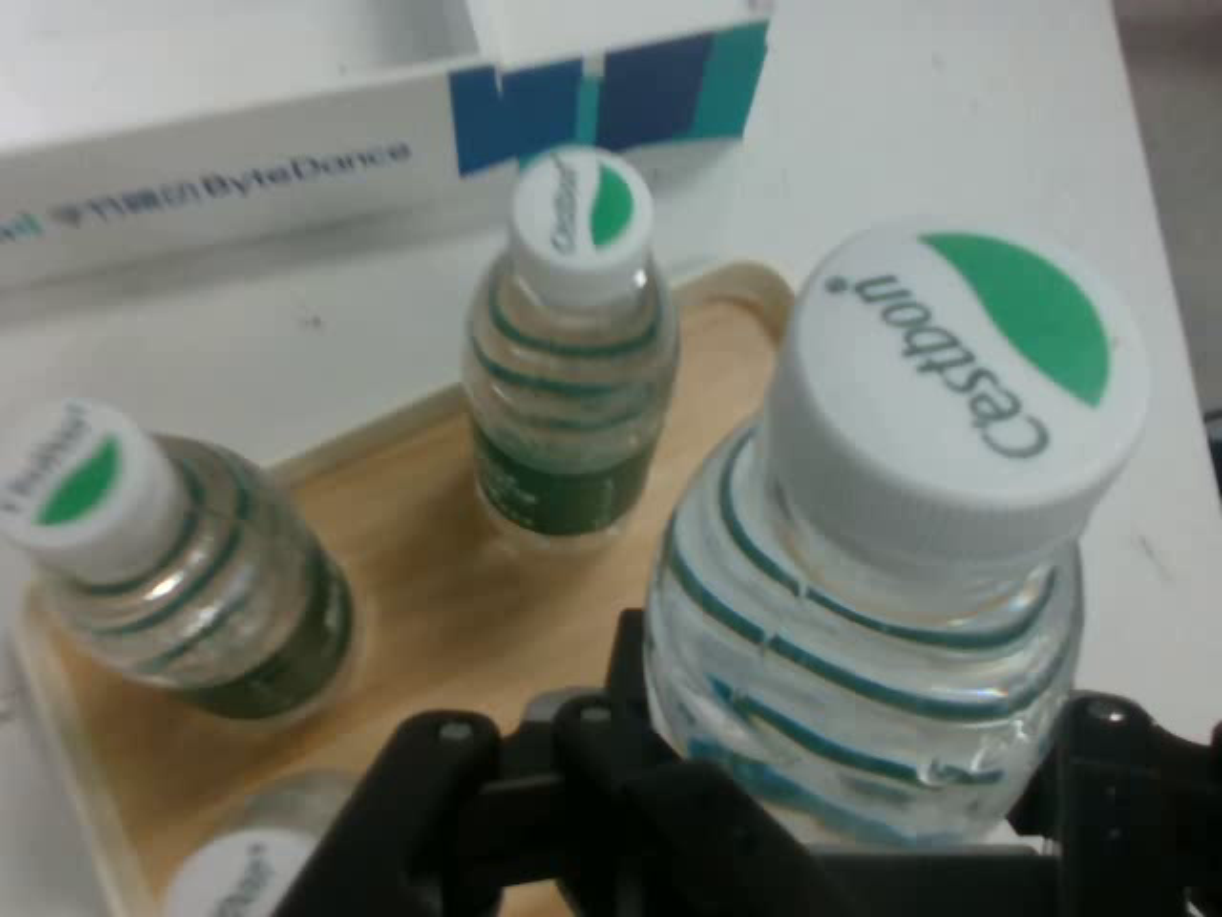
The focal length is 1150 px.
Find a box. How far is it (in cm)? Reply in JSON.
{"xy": [172, 125], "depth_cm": 37.4}
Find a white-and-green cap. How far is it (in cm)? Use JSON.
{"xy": [583, 205], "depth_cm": 25.0}
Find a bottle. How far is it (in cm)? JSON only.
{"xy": [569, 358], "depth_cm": 27.6}
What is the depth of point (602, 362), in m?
0.28
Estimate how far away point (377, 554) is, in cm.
41.1
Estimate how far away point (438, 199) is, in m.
0.45
